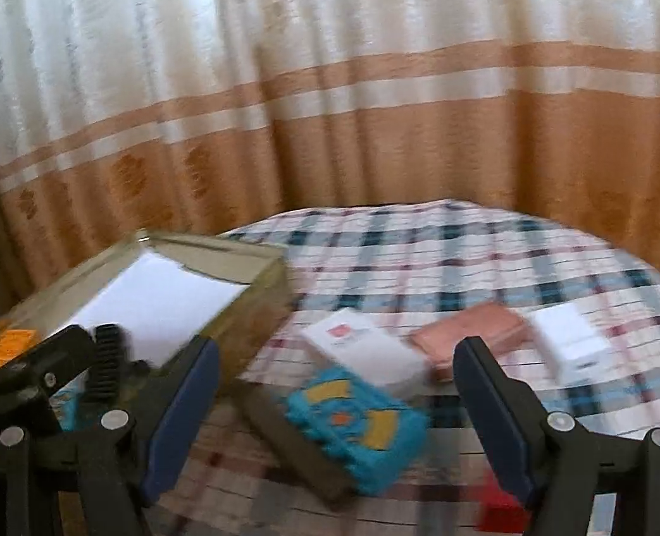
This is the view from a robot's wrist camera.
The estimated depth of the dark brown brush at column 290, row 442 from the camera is 178 millimetres.
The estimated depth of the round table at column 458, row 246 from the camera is 351 millimetres.
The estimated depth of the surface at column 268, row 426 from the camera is 189 millimetres.
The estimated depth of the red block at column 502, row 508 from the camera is 120 millimetres.
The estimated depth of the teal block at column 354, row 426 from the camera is 173 millimetres.
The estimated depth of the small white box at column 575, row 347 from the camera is 192 millimetres.
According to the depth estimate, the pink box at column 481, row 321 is 240 millimetres from the camera.
